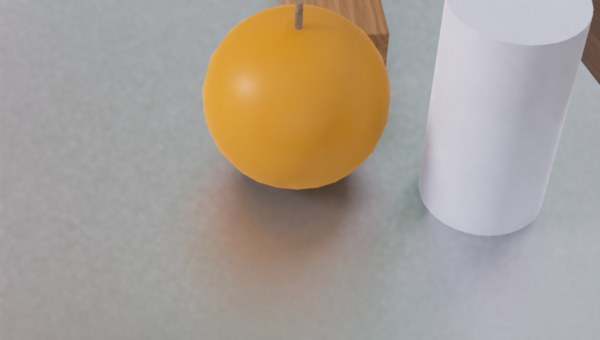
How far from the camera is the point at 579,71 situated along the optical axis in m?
0.422

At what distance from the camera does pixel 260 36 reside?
0.340 m

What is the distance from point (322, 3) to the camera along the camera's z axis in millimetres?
412

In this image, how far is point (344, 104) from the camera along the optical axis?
33.4 centimetres

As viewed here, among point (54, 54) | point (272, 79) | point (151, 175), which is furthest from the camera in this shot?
point (54, 54)

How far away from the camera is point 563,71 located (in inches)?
12.33

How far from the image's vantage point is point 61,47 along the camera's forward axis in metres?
0.425

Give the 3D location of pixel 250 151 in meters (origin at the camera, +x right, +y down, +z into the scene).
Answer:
(-0.016, -0.006, 0.341)

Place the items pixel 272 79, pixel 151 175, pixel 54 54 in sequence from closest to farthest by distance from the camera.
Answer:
pixel 272 79 → pixel 151 175 → pixel 54 54

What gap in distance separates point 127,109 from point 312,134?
96mm

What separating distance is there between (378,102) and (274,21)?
0.043 metres

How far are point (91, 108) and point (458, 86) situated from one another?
0.488 ft

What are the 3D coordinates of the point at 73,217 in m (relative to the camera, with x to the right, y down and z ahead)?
(-0.077, 0.016, 0.360)

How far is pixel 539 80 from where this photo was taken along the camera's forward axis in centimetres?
31.1

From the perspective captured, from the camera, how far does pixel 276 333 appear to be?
12.89 inches

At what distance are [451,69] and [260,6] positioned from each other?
0.481ft

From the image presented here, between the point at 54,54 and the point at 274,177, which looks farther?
the point at 54,54

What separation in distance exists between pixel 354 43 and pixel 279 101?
0.110 ft

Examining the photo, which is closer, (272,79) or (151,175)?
(272,79)

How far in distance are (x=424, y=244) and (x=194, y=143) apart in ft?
0.307

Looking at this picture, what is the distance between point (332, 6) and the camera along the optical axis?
0.411 m

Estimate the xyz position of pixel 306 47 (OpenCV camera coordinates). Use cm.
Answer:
(0.2, -3.9, 33.5)

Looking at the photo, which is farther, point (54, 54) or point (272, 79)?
point (54, 54)
